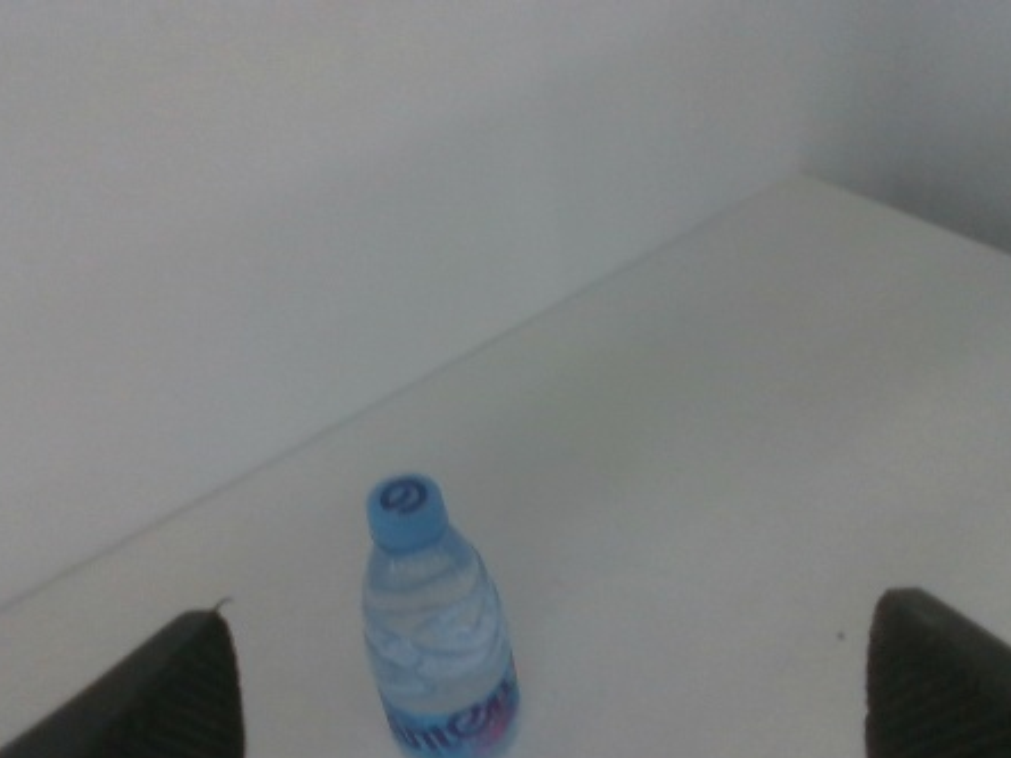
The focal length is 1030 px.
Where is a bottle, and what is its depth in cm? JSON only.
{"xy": [442, 668], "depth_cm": 44.7}
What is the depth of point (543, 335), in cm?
79.3
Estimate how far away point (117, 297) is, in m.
0.579
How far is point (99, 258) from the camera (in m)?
0.561
